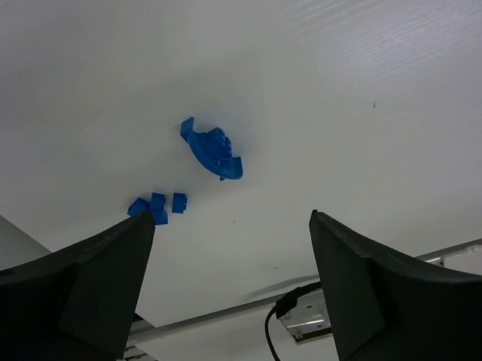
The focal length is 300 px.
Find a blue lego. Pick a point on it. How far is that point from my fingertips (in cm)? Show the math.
Where the fingertips would meet: pixel (230, 217), depth ~ 14.9 cm
Blue lego: pixel (212, 150), depth ~ 19.3 cm
Ahead = object depth - fingertip depth = 19.3 - 14.9 = 4.4 cm
Right of the fingertips ~ -1.4 cm
Down from the fingertips ~ -3.9 cm
Total distance = sqrt(ahead**2 + right**2 + down**2) = sqrt(4.4**2 + (-1.4)**2 + (-3.9)**2) = 6.0 cm
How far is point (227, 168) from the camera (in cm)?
19.2
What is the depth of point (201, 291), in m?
0.337
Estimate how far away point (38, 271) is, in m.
0.075
